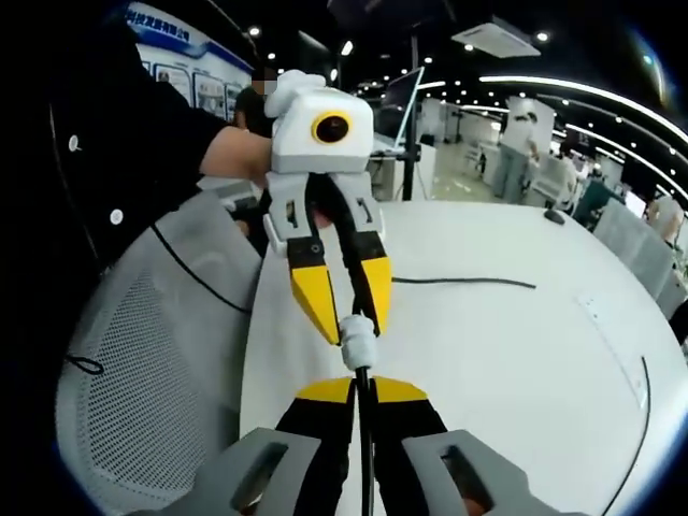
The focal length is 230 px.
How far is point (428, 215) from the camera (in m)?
0.54
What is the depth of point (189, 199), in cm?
25.7
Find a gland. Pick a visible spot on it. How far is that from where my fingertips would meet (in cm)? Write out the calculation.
Where the fingertips would meet: at (359, 370), depth ≈ 12.5 cm
Gland: at (357, 342), depth ≈ 12.2 cm
Ahead = object depth − fingertip depth = 12.2 − 12.5 = -0.3 cm
Right of the fingertips ≈ -0.1 cm
Down from the fingertips ≈ -1.9 cm
Straight-line distance = √(ahead² + right² + down²) = √((-0.3)² + (-0.1)² + (-1.9)²) = 1.9 cm
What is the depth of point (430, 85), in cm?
383.7
